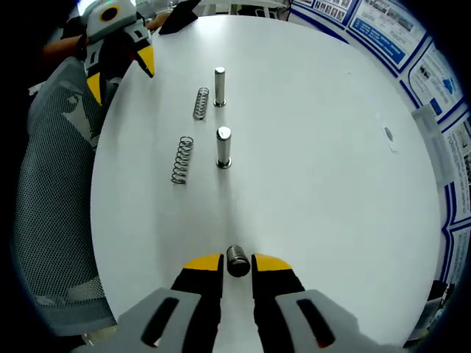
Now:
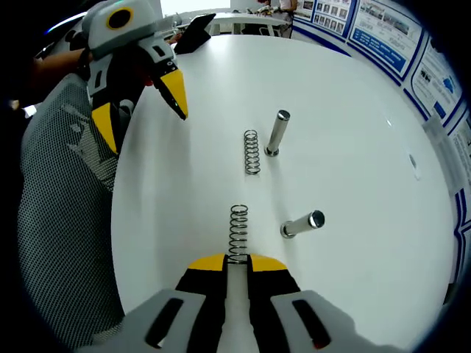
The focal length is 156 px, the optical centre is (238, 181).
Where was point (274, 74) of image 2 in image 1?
[245, 47]
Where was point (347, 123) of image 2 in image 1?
[308, 86]
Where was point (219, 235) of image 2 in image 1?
[168, 160]
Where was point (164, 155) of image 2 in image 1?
[140, 108]
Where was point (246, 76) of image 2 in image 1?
[219, 48]
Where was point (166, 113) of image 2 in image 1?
[145, 79]
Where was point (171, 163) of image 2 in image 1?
[143, 113]
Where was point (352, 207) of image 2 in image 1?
[297, 150]
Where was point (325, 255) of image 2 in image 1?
[262, 187]
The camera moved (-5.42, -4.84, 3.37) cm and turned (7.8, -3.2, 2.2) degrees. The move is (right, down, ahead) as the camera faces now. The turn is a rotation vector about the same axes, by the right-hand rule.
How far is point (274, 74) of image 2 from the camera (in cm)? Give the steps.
Match in image 1: (245, 47)
Lens distortion: too large to triangulate
Estimated depth ~ 25.9 cm
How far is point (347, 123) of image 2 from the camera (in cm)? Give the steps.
Match in image 1: (308, 86)
Lens distortion: too large to triangulate
Estimated depth ~ 20.9 cm
